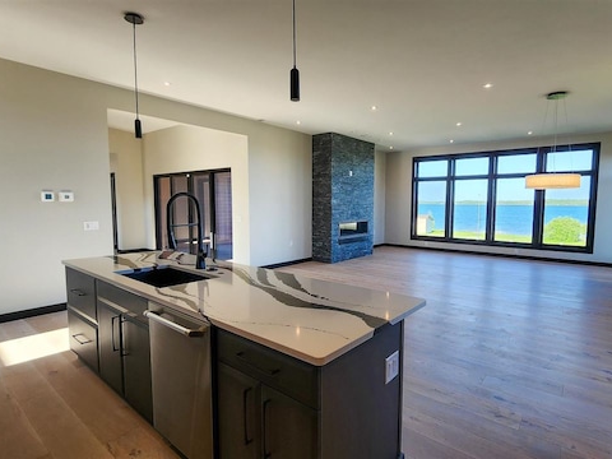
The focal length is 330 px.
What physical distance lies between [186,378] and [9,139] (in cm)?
406

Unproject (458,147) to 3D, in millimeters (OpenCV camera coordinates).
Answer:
(4272, -2293, 8943)

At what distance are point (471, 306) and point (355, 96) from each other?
3.40 metres

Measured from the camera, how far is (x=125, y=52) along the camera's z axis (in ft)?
12.1

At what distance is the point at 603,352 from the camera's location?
2.93 meters

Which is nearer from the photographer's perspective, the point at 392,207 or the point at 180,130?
the point at 180,130

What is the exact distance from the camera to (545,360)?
112 inches

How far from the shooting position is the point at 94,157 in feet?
15.5

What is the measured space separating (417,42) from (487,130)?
4.82 metres

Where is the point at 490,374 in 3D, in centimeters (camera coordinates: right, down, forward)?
(154, 120, 265)

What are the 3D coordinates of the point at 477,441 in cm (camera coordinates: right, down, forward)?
(103, 127, 191)

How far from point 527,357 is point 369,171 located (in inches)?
251

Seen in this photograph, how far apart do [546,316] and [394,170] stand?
23.7ft

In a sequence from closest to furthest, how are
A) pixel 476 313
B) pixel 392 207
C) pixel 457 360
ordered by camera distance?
1. pixel 457 360
2. pixel 476 313
3. pixel 392 207

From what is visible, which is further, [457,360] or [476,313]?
[476,313]

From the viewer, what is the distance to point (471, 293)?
16.3 ft

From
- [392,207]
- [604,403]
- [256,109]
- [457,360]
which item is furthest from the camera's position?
[392,207]

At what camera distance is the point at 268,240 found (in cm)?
708

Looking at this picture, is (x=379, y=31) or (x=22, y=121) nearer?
(x=379, y=31)

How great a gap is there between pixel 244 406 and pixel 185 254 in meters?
1.86

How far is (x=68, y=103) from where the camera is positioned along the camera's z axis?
4.48 metres

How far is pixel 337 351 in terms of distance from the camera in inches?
46.5

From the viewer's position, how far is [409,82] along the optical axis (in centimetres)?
422
